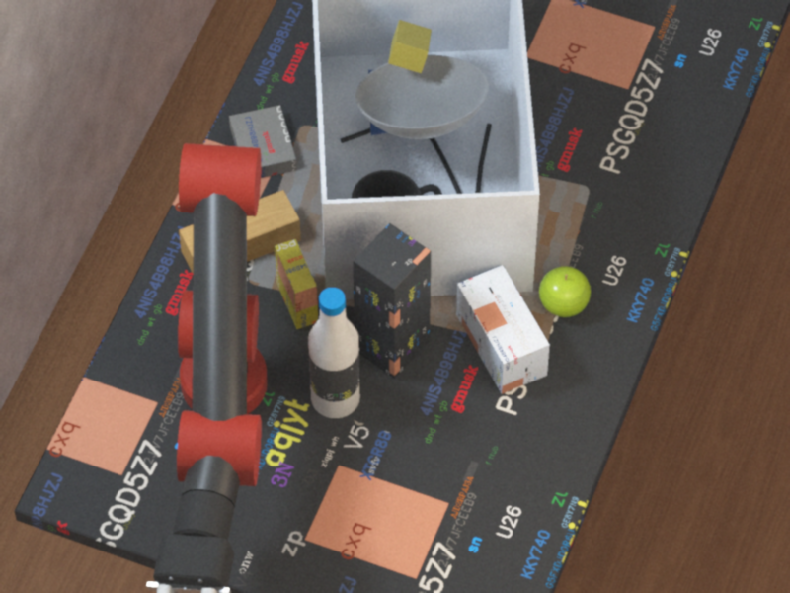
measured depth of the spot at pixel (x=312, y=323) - 12.8 feet
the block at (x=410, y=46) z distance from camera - 12.9 feet
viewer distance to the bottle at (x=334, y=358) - 12.2 feet
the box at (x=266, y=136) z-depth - 13.2 feet
